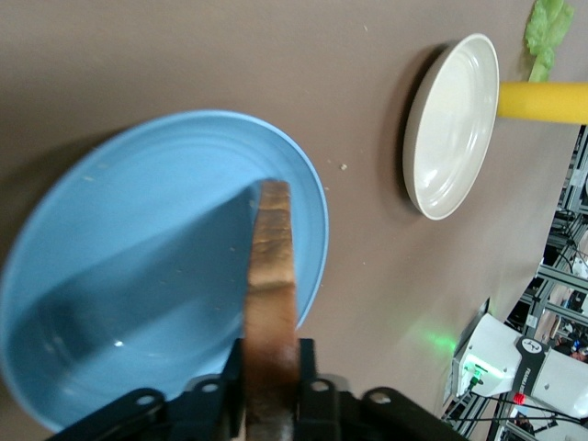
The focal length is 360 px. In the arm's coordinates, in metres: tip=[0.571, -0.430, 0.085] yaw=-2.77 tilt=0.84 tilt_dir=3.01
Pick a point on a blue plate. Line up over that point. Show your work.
Blue plate: at (125, 275)
Going straight down, the gripper lands at: (181, 282)
Offset right in the picture: about -0.031 m
Offset up in the picture: about 0.020 m
Picture right, in the arm's axes = (cos(yaw), sin(yaw)) = (cos(-2.77), sin(-2.77)) = (-0.932, -0.363)
Picture up, in the arm's axes = (-sin(yaw), cos(yaw)) = (0.363, -0.932)
Move = offset right * picture right + offset up * picture up = -0.031 * (-0.932, -0.363) + 0.020 * (0.363, -0.932) = (0.036, -0.007) m
Goal = tip + move = (0.571, -0.430) + (0.036, -0.007) = (0.607, -0.437) m
Length of the move = sqrt(0.036^2 + (-0.007)^2) = 0.037 m
Already lined up (within 0.02 m)? 0.037 >= 0.02, so no
